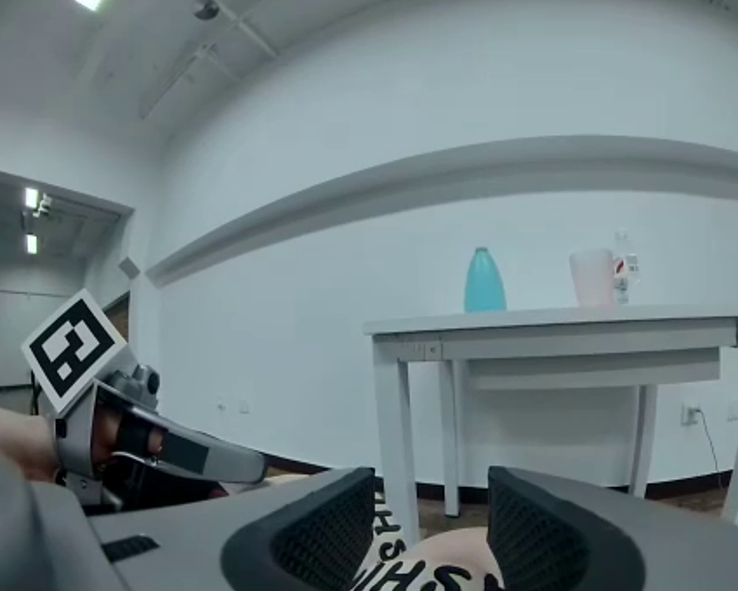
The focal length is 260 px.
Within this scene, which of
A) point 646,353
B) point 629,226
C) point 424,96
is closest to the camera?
point 646,353

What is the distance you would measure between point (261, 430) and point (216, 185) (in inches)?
67.43

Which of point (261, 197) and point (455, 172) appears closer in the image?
point (455, 172)

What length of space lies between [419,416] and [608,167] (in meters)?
1.368

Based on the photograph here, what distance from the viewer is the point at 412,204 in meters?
1.204

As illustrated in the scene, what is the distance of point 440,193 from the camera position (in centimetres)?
114.5

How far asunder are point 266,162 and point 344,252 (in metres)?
0.816

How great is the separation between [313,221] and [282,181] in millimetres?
285

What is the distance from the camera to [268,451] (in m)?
1.436

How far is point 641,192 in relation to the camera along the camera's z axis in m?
0.704

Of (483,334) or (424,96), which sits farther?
(424,96)

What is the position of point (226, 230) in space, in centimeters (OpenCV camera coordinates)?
(-97.1, -45.4, 175.8)

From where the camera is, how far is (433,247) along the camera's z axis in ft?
3.666

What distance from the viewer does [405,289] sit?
1.148m

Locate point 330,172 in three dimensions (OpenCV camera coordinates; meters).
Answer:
(-0.198, -0.596, 1.272)

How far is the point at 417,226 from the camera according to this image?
46.12 inches

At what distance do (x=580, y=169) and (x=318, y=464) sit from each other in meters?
1.911

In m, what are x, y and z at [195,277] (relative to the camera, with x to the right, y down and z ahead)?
(-1.431, -0.182, 2.073)

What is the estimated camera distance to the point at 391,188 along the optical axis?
1274 mm

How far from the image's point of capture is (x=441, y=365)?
0.895m

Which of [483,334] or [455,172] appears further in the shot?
[455,172]

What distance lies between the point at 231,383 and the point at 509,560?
6.379ft

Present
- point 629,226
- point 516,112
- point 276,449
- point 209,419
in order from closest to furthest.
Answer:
point 629,226 < point 516,112 < point 276,449 < point 209,419
